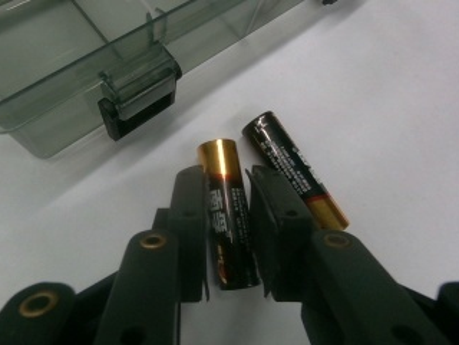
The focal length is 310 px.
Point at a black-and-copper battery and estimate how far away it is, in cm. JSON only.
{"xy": [266, 134], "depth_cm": 11.2}
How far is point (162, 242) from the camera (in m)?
0.069
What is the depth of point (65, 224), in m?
0.105
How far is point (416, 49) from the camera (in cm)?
15.4
